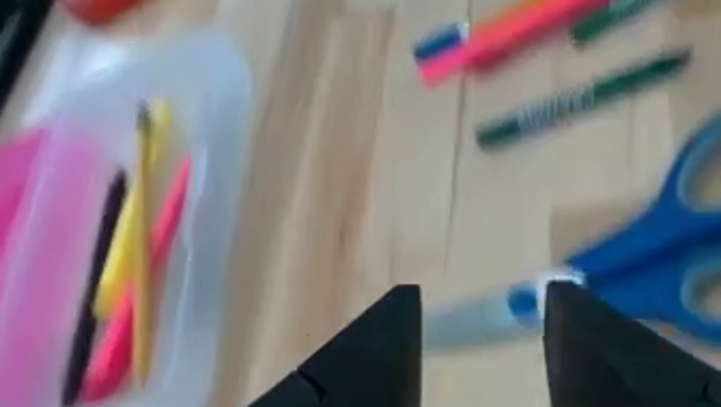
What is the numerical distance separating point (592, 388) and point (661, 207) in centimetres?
15.8

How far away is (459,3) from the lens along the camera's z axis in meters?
0.342

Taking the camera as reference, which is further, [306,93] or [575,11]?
[306,93]

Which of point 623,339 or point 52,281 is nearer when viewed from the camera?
point 623,339

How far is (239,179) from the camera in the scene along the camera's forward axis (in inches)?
14.57

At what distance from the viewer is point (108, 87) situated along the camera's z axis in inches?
16.98

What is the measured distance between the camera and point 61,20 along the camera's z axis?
2.095ft

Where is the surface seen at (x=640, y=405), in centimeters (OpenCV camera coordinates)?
(2.8, 2.0, 6.7)

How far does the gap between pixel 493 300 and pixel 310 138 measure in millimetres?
148

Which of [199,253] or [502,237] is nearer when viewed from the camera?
[502,237]

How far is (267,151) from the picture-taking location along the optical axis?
1.224 feet

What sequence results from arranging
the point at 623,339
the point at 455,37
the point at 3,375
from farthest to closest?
the point at 3,375
the point at 455,37
the point at 623,339

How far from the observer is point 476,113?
0.301 metres

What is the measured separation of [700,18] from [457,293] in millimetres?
142

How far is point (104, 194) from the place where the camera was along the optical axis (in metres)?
0.427

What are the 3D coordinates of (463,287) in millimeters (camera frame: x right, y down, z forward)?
(39, 32, 262)

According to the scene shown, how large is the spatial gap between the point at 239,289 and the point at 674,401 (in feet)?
0.927

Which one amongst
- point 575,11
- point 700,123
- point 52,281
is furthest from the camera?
point 52,281

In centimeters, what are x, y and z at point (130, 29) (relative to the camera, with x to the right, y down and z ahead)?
(-17.5, -13.4, 54.9)

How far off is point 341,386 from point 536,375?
0.173 m

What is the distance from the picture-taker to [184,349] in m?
0.302

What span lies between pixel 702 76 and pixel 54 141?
1.183 ft

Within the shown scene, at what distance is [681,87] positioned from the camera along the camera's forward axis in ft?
0.812
